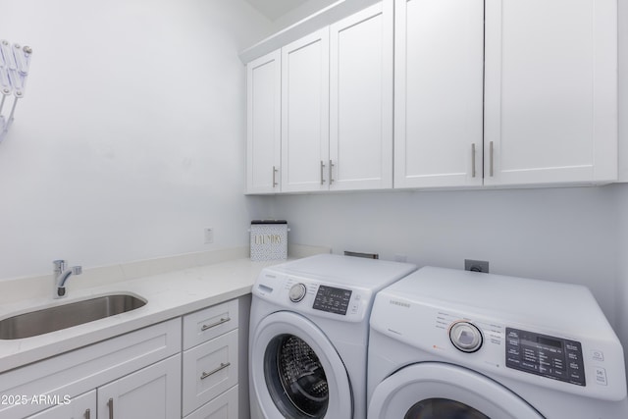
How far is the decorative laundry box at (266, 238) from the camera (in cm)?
215.6
